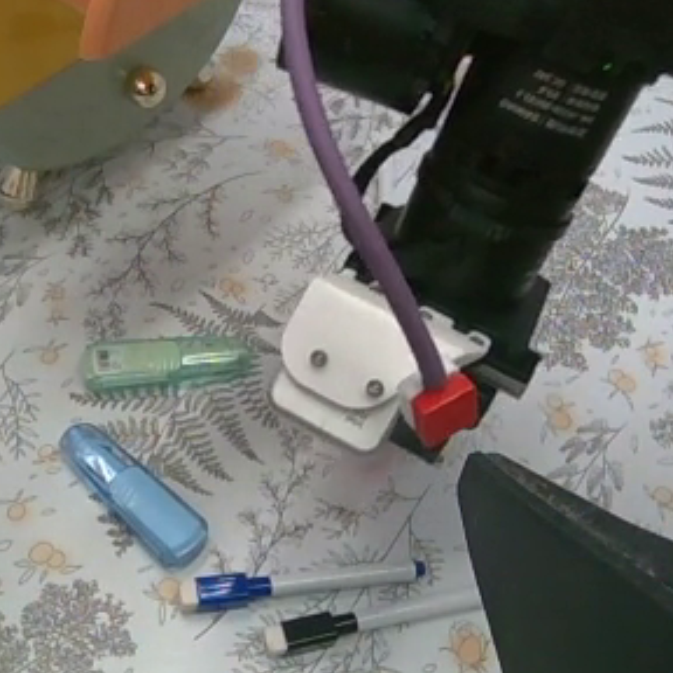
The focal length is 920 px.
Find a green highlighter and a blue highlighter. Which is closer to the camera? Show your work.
Green highlighter: pixel (160, 363), depth ≈ 46.2 cm
Blue highlighter: pixel (160, 517), depth ≈ 41.2 cm
Depths: 41.2 < 46.2
Closer to the camera: blue highlighter
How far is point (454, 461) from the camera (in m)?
0.453
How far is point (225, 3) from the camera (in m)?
0.513
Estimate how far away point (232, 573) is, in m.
0.403
